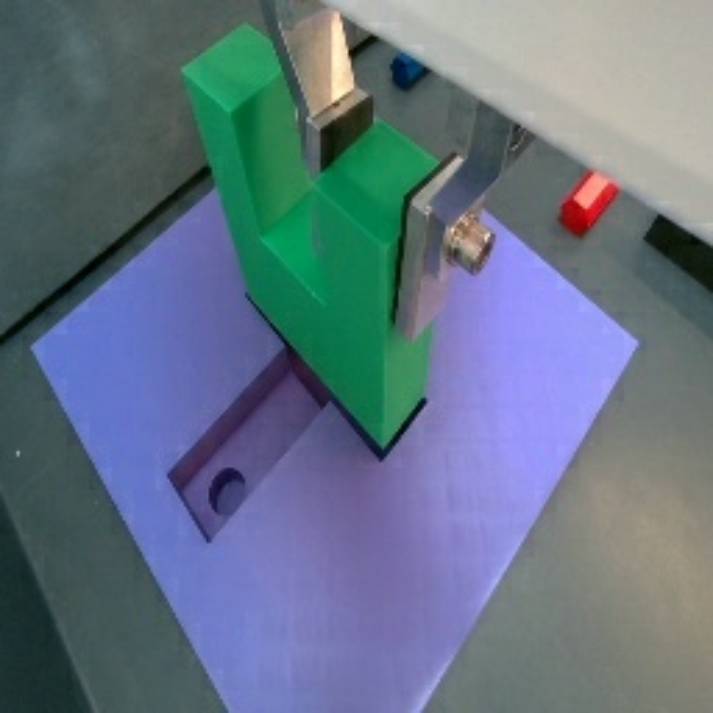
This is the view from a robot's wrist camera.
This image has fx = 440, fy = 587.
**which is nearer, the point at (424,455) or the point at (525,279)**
The point at (424,455), by the look of it.

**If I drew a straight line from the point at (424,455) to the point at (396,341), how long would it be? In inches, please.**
Around 3 inches.

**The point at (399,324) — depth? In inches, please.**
About 5 inches.

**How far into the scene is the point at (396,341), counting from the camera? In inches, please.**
It's 6 inches away.

